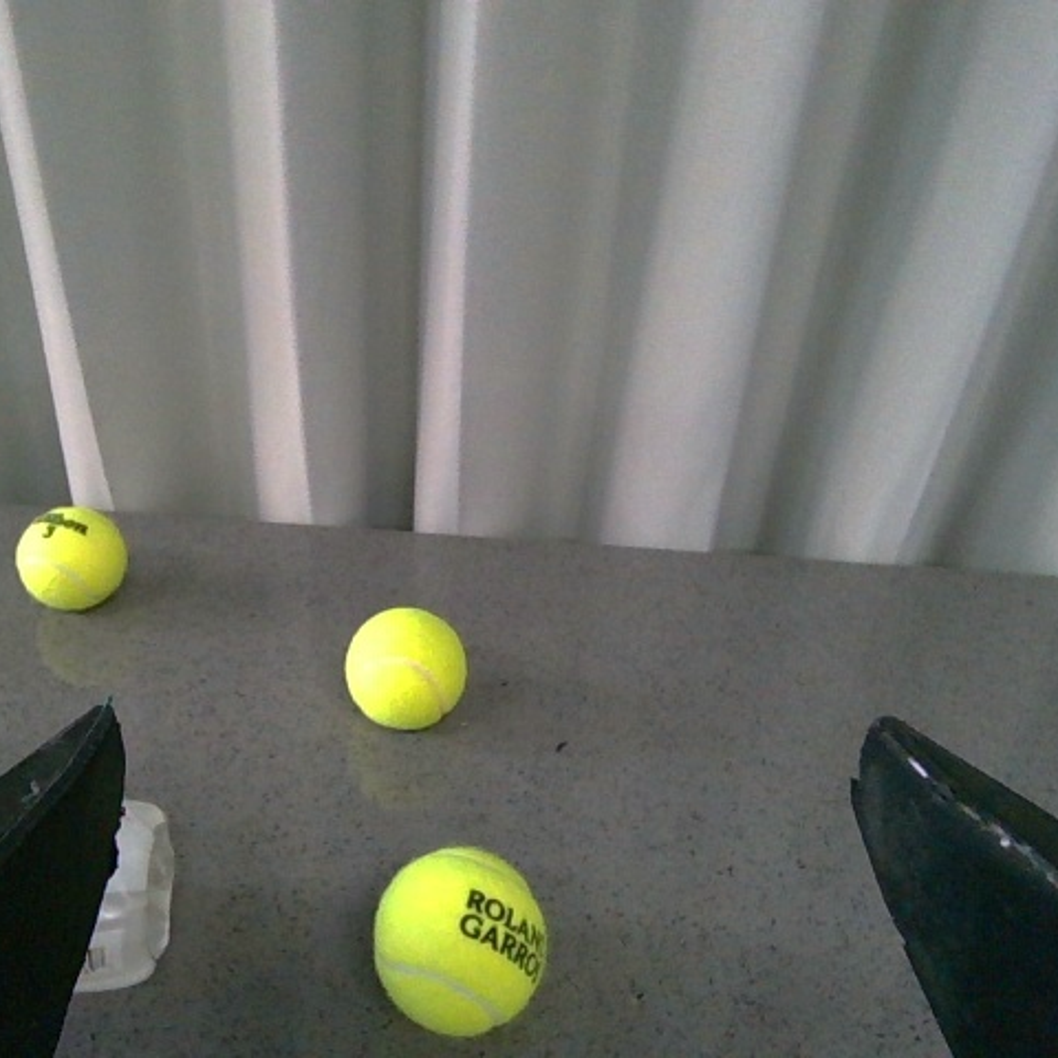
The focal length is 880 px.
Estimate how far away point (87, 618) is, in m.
0.584
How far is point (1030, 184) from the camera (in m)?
0.521
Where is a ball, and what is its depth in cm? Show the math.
Pixel: (459, 924)
Edge pixels: (375, 941), (545, 941)
Apparent size = 545 - 375 = 170 px
True size ≈ 6.3 cm
Distance from the camera = focal length × true size / apparent size = 880 × 6.3 / 170 = 32.6 cm
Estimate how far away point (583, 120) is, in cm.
55.5
